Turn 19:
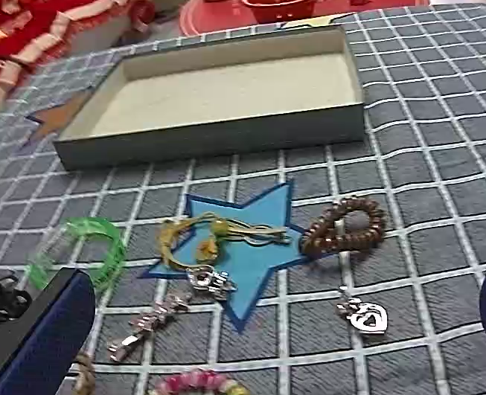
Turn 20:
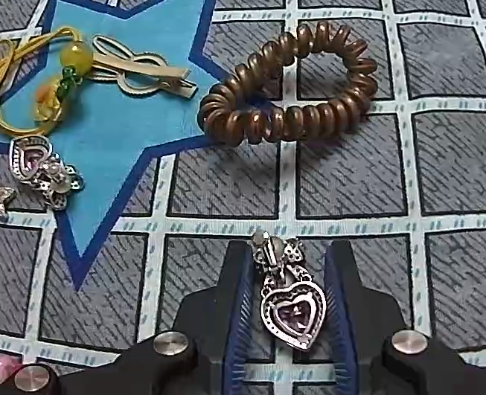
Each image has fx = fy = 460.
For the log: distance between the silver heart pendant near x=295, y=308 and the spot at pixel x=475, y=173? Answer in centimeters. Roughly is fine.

7

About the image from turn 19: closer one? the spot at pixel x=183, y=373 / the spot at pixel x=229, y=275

spot at pixel x=183, y=373

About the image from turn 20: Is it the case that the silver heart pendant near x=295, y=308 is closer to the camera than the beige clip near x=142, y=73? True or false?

true

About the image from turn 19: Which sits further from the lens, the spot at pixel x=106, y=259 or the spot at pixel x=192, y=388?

spot at pixel x=106, y=259

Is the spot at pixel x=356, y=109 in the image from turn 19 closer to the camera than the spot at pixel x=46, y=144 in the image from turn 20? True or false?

false

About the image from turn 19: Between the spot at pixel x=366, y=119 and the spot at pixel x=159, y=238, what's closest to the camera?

spot at pixel x=159, y=238

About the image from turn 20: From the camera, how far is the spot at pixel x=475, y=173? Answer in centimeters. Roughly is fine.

14

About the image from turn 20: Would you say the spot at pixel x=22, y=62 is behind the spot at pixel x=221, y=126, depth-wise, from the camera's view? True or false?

true

